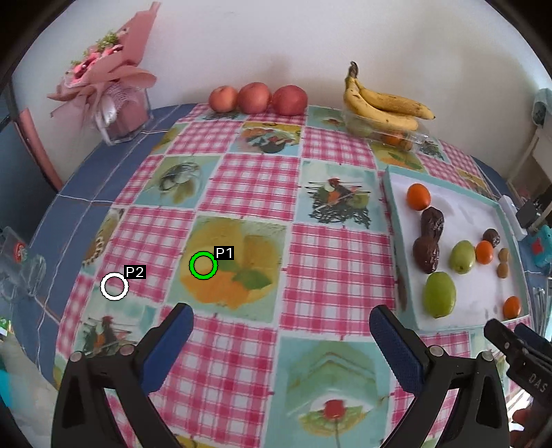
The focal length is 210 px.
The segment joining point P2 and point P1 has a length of 127 mm.
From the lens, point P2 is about 200 mm away.
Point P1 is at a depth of 222 mm.
